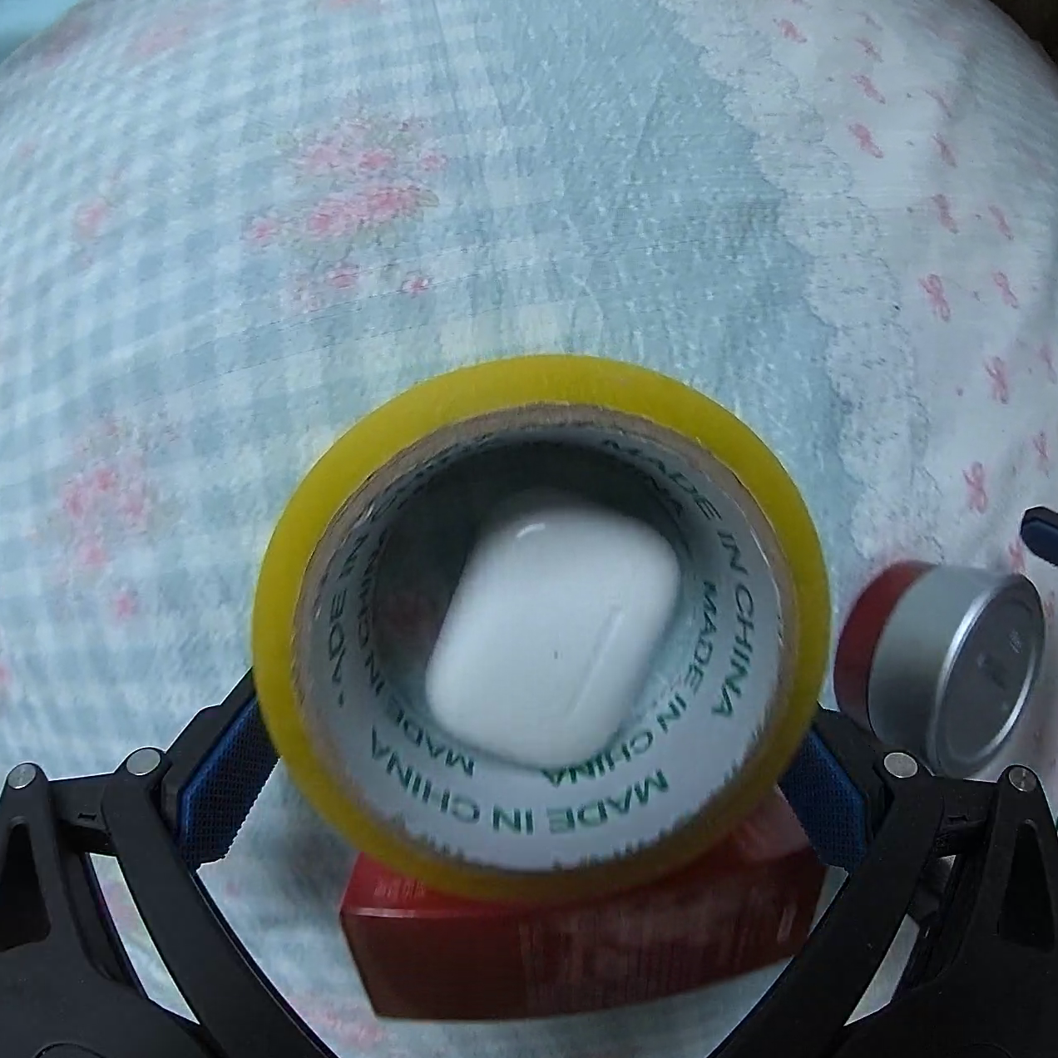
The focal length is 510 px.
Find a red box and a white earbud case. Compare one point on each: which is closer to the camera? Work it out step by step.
Red box: at (583, 932), depth ≈ 6.7 cm
White earbud case: at (554, 633), depth ≈ 8.8 cm
Compare the depths: 6.7 < 8.8
Answer: red box
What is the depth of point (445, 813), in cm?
7.2
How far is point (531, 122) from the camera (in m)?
0.099
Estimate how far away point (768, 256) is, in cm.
10.1
